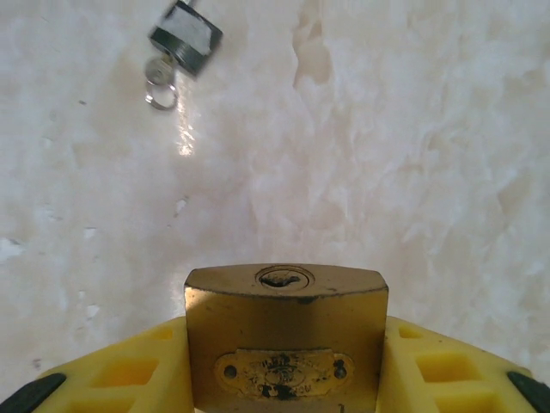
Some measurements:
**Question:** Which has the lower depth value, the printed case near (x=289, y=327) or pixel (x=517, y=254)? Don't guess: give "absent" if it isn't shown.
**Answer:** absent

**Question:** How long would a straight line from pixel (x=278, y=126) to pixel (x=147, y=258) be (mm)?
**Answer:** My estimate is 117 mm.

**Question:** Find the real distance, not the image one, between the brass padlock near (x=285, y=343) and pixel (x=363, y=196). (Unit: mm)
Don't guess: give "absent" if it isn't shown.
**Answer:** Looks like 179 mm.

